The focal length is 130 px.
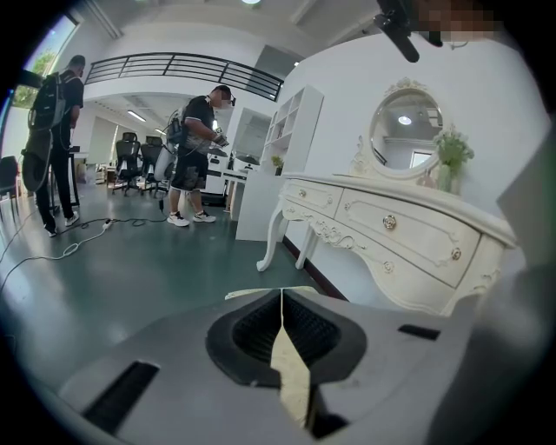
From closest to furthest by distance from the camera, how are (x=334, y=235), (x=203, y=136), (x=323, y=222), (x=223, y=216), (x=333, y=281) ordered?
(x=334, y=235)
(x=323, y=222)
(x=333, y=281)
(x=203, y=136)
(x=223, y=216)

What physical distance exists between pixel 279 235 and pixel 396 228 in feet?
4.568

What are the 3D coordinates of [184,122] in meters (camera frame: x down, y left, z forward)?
(-0.952, 0.893, 0.897)

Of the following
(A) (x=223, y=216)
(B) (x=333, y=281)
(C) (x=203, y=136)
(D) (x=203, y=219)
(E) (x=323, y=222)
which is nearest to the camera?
(E) (x=323, y=222)

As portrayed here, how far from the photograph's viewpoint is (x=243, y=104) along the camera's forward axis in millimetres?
2474

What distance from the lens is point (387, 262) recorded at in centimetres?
25.4

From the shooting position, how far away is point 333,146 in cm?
103.0

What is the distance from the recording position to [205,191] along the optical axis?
88.25 inches

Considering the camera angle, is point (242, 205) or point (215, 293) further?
point (242, 205)

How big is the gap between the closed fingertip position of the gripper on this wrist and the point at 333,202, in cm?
42.8

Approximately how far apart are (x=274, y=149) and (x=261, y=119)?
2.156 m

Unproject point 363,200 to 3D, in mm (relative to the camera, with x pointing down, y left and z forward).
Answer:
(-69, -257, 354)

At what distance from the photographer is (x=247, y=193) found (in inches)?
50.22

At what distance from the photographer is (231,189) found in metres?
2.181

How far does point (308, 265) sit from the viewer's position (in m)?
1.157

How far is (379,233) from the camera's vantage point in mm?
292

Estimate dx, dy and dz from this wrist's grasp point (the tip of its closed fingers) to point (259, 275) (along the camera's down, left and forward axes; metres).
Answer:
(0.354, 0.158, 0.851)

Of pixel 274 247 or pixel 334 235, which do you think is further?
pixel 274 247

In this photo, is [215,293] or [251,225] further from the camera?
[251,225]

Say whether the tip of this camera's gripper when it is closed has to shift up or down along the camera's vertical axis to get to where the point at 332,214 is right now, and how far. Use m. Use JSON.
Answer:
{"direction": "up", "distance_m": 0.086}

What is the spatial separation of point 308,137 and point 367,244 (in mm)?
1399

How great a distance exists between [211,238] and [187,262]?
17.71 inches

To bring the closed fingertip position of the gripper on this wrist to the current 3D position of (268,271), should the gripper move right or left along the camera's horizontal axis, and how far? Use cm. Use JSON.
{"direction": "left", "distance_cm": 9.0}

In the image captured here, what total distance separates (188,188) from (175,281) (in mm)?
1017

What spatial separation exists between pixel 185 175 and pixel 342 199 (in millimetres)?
1469

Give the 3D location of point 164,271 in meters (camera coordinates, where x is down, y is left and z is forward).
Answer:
(0.323, 0.759, 0.677)

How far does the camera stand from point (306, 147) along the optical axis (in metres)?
1.314
